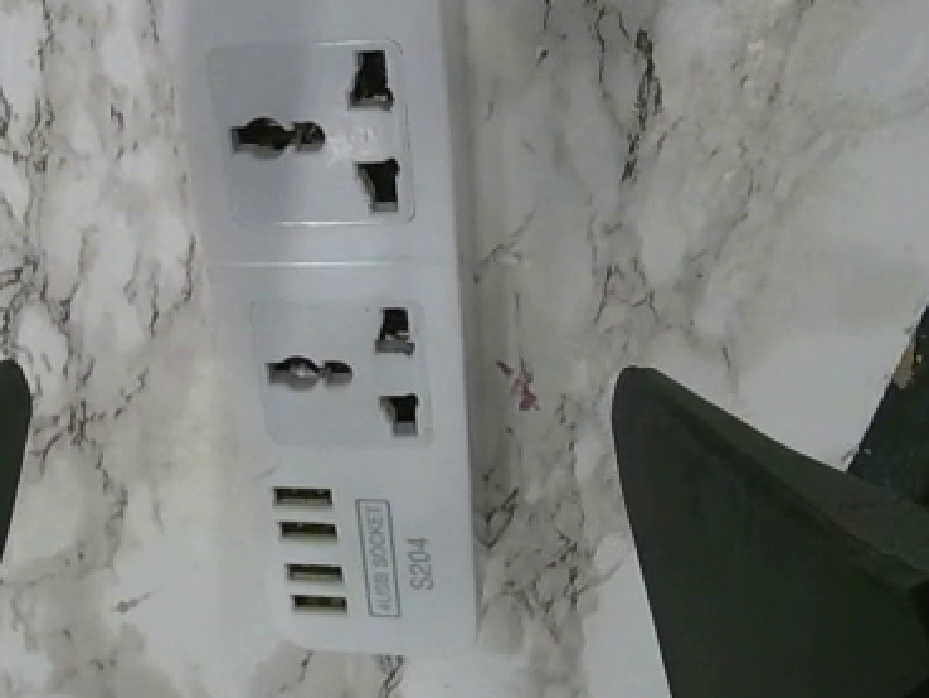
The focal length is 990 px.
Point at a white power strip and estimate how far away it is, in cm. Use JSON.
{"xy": [318, 61], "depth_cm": 16.9}
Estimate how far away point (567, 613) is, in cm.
25.6
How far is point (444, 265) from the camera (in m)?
0.183
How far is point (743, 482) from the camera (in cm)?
9.9
